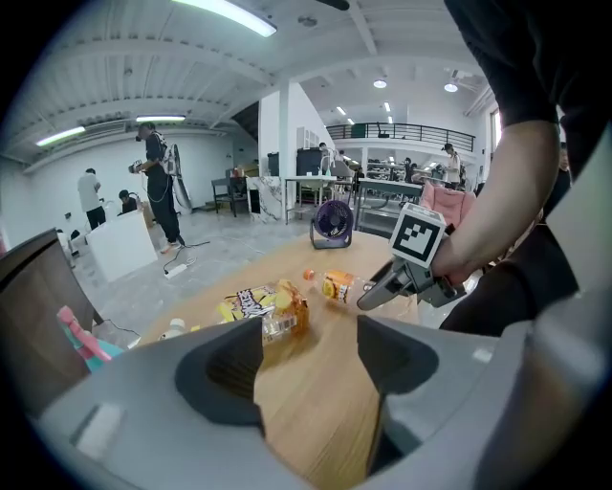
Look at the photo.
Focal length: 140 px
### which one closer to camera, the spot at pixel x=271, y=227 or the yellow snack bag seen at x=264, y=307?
the yellow snack bag seen at x=264, y=307

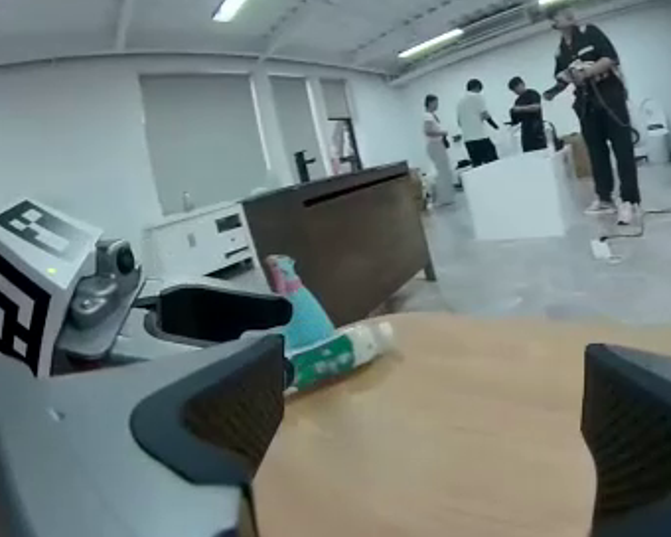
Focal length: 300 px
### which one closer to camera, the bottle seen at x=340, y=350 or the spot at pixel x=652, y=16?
the bottle seen at x=340, y=350

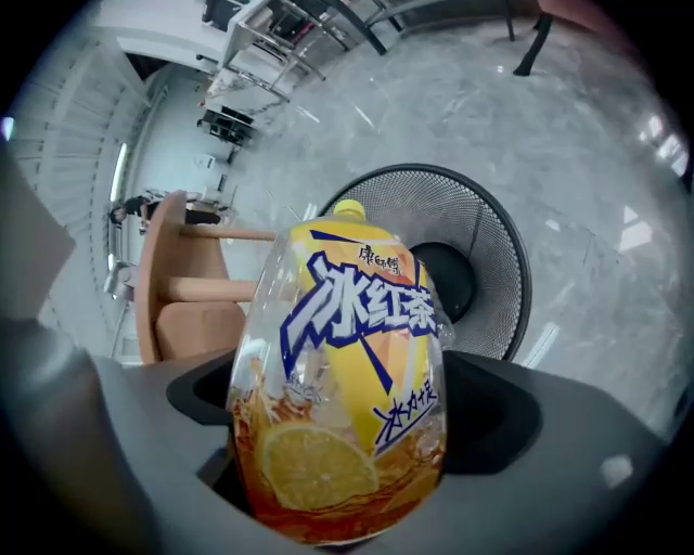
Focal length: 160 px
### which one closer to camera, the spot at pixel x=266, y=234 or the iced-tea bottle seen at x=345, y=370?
the iced-tea bottle seen at x=345, y=370

